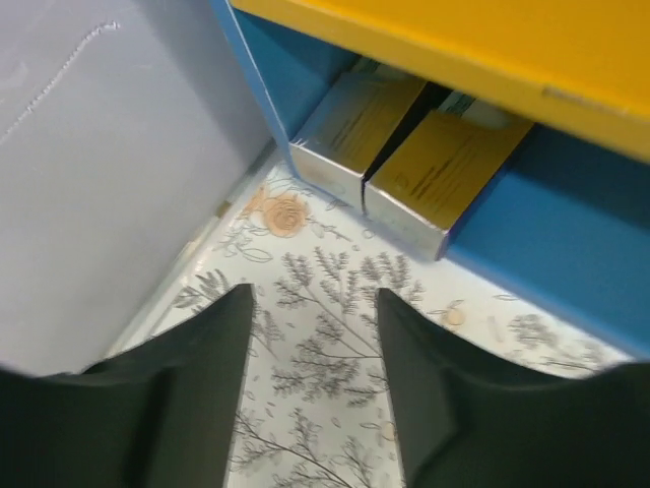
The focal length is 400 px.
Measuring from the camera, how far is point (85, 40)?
0.179 metres

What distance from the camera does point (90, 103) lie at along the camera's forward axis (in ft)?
0.639

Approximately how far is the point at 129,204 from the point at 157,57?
8.8cm

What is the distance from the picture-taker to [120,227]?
248 mm

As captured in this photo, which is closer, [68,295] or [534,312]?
[534,312]

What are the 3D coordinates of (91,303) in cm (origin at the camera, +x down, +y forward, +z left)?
(3.6, 25.8, 14.7)

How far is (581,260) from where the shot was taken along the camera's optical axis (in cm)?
20.5

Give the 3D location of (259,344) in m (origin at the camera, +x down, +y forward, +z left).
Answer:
(0.057, 0.234, 0.034)

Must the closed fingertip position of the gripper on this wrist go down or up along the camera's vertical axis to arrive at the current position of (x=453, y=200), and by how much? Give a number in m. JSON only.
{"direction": "up", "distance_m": 0.040}

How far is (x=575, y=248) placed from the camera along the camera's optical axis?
208 millimetres

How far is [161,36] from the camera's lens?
207mm

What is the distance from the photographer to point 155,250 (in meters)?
0.281

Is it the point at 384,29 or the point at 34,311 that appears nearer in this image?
the point at 384,29

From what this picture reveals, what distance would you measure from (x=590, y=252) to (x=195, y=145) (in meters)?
0.240

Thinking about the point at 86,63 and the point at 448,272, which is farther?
the point at 448,272

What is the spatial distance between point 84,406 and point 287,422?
18.6 centimetres

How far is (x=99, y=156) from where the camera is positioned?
213 mm

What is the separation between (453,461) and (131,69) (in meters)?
0.222

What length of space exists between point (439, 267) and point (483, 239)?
0.095 feet

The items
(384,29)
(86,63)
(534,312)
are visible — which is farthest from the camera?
(534,312)

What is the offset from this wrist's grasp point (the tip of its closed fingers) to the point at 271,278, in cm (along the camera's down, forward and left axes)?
(0.1, 9.8, 2.7)

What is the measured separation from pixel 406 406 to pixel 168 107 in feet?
0.690

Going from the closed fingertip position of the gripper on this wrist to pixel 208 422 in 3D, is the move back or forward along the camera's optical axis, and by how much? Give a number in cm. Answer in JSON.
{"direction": "back", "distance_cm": 5.4}

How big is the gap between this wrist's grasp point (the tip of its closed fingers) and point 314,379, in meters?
0.090

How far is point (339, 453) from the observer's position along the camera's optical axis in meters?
0.205

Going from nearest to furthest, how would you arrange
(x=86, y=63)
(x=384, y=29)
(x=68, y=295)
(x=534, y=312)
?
(x=384, y=29) → (x=86, y=63) → (x=534, y=312) → (x=68, y=295)

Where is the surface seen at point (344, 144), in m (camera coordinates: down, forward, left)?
(-0.053, 0.207, -0.014)
